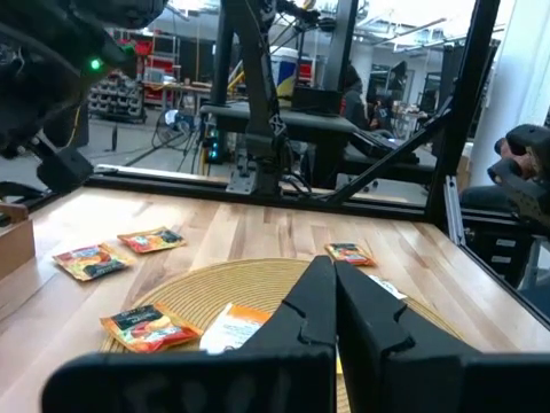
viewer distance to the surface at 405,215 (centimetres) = 79.0
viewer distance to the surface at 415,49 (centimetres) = 373.8
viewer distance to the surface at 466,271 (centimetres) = 57.1
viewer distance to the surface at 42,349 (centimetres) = 33.8
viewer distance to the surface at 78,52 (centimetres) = 35.3
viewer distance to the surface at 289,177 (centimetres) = 88.3
